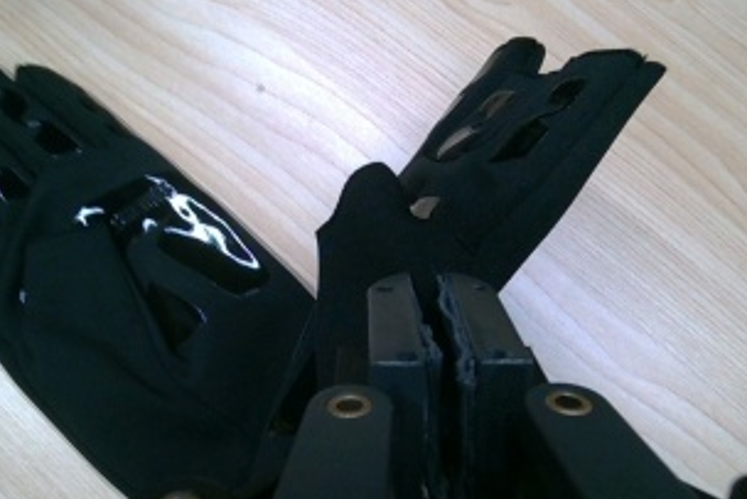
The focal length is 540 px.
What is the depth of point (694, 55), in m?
0.27
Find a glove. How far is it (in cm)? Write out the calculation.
Pixel: (136, 310)
Opposite edges: (6, 367), (186, 179)
Apparent size = √((186 - 6)² + (367 - 179)²) = 260 px
True size ≈ 9.6 cm
Distance from the camera = focal length × true size / apparent size = 540 × 9.6 / 260 = 19.9 cm
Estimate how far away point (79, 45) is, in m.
0.24
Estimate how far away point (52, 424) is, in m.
0.20
